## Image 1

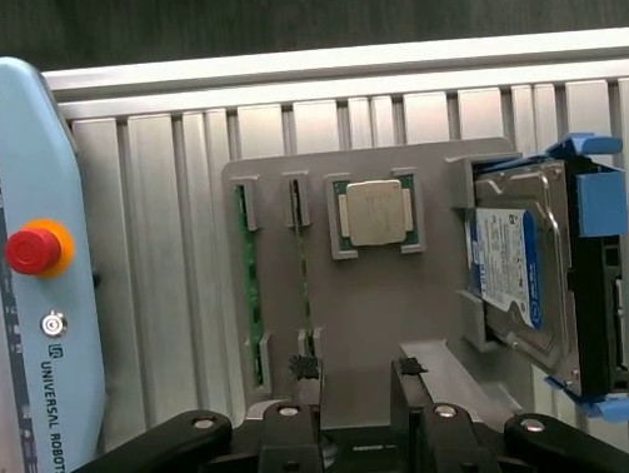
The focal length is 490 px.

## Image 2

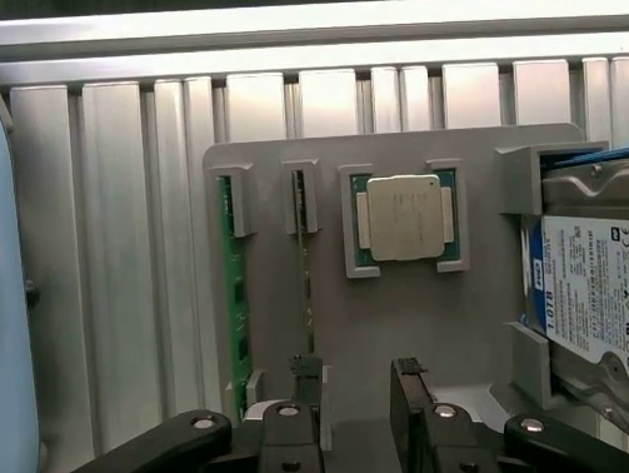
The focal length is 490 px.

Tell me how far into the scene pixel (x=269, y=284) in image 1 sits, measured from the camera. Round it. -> Estimated at 35 centimeters.
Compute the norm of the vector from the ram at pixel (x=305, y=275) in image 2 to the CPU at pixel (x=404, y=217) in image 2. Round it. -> About 6 centimeters, straight-line.
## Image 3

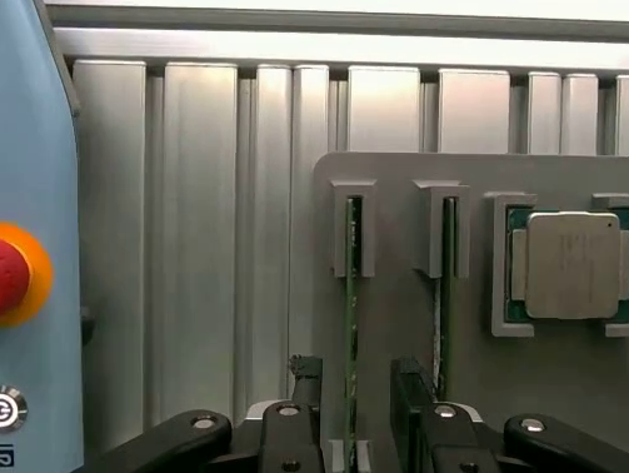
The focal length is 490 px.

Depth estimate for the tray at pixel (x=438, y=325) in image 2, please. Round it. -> Around 27 centimeters.
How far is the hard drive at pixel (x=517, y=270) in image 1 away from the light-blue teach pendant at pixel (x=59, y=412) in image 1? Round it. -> 30 centimeters or so.
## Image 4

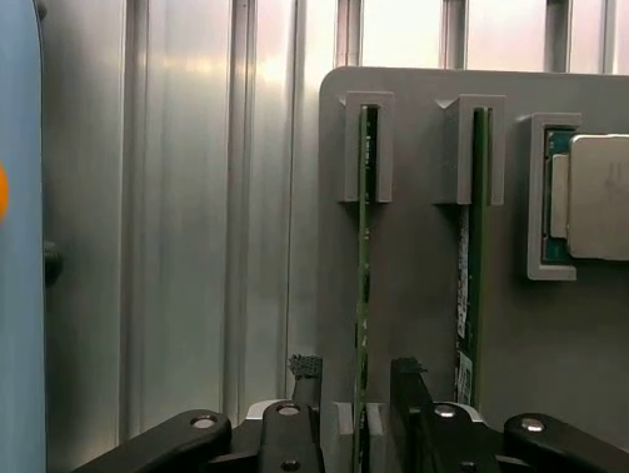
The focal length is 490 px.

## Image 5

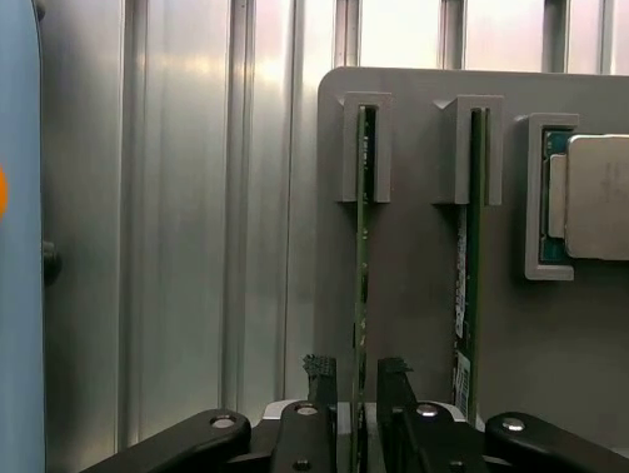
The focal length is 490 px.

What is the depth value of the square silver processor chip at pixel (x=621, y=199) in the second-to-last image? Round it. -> Somewhere near 16 centimeters.
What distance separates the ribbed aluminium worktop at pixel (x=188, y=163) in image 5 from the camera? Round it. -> 19 centimeters from the camera.
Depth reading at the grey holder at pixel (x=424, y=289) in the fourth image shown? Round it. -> The camera is 18 centimeters from the grey holder at pixel (x=424, y=289) in the fourth image shown.
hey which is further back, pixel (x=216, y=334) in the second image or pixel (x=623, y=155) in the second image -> My answer is pixel (x=216, y=334) in the second image.
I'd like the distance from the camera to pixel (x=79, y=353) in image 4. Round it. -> I'd estimate 19 centimeters.
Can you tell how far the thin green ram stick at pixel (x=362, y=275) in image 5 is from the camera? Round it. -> Its depth is about 16 centimeters.
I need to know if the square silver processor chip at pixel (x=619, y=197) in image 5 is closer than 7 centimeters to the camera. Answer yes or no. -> No
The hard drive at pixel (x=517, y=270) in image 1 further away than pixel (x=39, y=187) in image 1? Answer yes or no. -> No
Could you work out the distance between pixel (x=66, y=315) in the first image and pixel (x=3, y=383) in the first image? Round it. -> About 7 centimeters apart.
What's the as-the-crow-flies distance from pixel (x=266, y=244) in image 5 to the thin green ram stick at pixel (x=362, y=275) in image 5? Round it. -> roughly 4 centimeters
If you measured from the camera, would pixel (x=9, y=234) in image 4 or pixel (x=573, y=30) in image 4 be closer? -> The closer one is pixel (x=9, y=234) in image 4.
